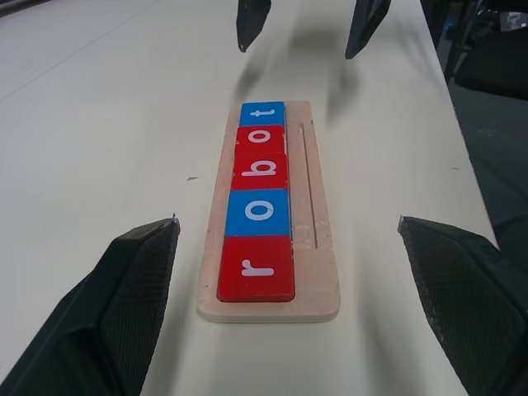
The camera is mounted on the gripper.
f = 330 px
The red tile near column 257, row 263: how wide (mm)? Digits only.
28
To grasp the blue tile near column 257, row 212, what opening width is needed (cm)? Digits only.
3
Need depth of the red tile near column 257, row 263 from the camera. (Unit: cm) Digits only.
13
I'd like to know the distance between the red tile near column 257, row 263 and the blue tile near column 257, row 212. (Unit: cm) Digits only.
3
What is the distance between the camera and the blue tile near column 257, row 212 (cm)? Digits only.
15
